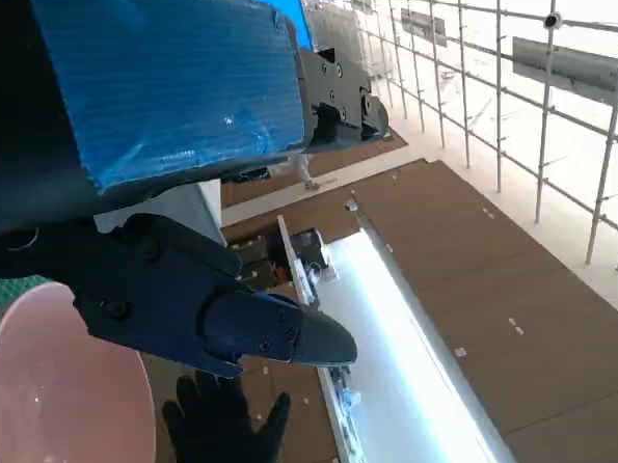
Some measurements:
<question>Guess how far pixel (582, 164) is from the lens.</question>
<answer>299 centimeters</answer>
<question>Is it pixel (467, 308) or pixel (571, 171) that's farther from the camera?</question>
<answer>pixel (571, 171)</answer>
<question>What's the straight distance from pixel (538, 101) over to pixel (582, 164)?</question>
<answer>63 centimeters</answer>
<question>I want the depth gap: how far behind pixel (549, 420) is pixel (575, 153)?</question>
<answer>119 centimeters</answer>
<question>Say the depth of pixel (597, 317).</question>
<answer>216 centimeters</answer>
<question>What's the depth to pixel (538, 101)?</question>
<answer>323 centimeters</answer>
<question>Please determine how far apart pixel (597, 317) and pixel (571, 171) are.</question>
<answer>138 centimeters</answer>
